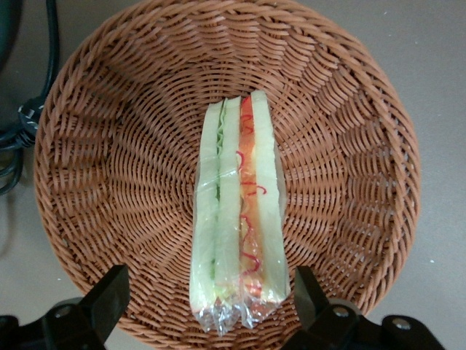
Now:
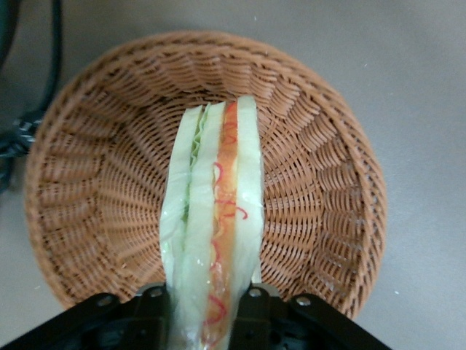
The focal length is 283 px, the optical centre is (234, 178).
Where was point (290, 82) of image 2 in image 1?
[303, 34]
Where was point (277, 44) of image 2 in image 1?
[285, 0]
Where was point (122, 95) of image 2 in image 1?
[124, 71]
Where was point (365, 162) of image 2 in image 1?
[392, 116]
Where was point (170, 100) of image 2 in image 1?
[175, 72]
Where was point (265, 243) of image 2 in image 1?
[287, 216]
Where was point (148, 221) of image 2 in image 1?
[162, 203]
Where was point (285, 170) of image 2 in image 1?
[303, 137]
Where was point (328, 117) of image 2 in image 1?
[348, 70]
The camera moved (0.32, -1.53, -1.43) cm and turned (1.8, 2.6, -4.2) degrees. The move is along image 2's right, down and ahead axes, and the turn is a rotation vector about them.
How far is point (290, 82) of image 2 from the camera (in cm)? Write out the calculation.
Match in image 1: (303, 34)
Lens distortion: small
Corrected for the turn = (303, 34) rotated by (-1.8, -2.6, 4.2) degrees = (298, 51)
Parallax in y = 51 − 82 = -31 px
Pixels from centre = 51 − 178 = -127 px
Depth = (focal length × move down − pixels from centre × move ahead) ÷ parallax = (283 × (-1.53) − (-127) × (-1.43)) ÷ (-31) = (-432.99 − 181.61) ÷ (-31) = -614.6 ÷ (-31) = 19.8 cm
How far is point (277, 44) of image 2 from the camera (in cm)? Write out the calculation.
Match in image 1: (285, 0)
Lens distortion: small
Corrected for the turn = (285, 0) rotated by (-1.8, -2.6, 4.2) degrees = (283, 17)
Parallax in y = 17 − 44 = -27 px
Pixels from centre = 17 − 178 = -161 px
Depth = (focal length × move down − pixels from centre × move ahead) ÷ parallax = (283 × (-1.53) − (-161) × (-1.43)) ÷ (-27) = (-432.99 − 230.23) ÷ (-27) = -663.22 ÷ (-27) = 24.6 cm
